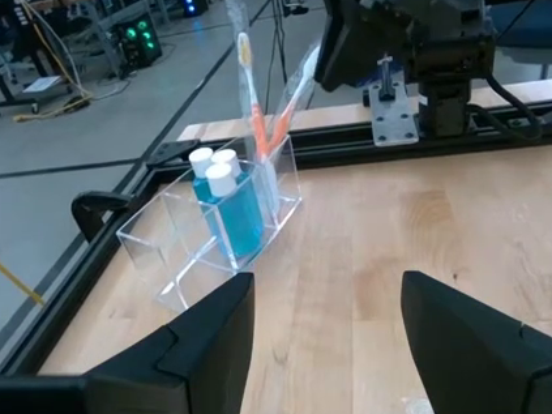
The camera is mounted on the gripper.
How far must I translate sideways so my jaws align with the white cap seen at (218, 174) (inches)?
2.7 in left to line up with the white cap seen at (218, 174).
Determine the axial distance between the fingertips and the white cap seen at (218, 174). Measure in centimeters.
24.5 cm along the approach axis.
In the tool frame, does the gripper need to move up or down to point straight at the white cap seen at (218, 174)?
For pointing at the white cap seen at (218, 174), the required vertical shift in gripper coordinates is down.
